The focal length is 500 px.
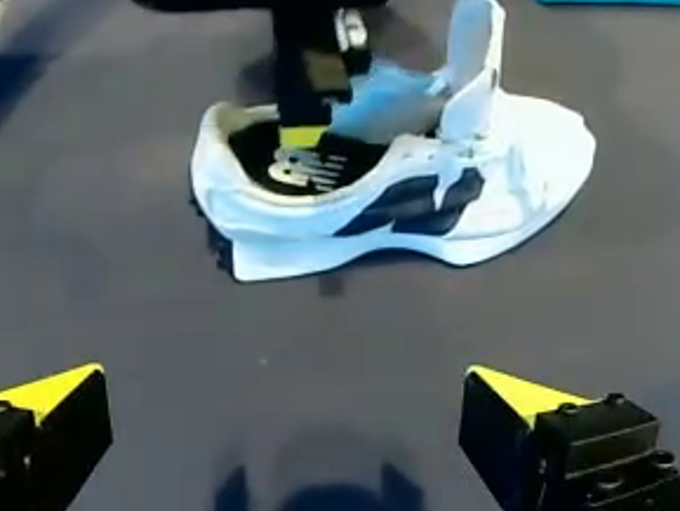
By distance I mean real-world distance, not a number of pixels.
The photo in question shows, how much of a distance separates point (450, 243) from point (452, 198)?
0.134 ft

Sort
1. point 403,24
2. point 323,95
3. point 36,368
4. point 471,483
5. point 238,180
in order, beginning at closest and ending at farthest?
point 323,95
point 238,180
point 471,483
point 36,368
point 403,24

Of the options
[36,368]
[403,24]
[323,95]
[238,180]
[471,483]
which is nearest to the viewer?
[323,95]

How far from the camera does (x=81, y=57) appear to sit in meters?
0.43

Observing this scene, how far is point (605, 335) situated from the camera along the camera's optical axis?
0.33m

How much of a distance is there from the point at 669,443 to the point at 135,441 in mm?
381

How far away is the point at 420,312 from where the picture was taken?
336 millimetres

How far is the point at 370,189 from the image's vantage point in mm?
271

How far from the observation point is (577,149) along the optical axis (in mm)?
327

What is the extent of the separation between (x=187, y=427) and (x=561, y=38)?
49.1 cm

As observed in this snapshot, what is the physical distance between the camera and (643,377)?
314 mm

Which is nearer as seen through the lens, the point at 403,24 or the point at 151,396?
the point at 151,396

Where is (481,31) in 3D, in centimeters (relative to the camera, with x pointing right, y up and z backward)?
(7.6, 11.3, -23.1)

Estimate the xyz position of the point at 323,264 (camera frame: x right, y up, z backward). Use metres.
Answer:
(-0.011, -0.007, -0.340)

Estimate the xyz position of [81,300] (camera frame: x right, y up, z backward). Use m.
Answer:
(-0.191, -0.038, -0.333)

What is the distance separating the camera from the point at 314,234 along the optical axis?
0.30 meters

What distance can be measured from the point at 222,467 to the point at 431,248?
0.20m

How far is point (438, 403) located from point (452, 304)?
0.07 m

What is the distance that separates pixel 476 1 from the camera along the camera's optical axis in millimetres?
223

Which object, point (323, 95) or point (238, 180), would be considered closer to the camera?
point (323, 95)

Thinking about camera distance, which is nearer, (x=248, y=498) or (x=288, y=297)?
(x=248, y=498)

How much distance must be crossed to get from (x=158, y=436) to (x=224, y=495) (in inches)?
2.30

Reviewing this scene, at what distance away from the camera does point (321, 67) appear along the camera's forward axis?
18.6 centimetres
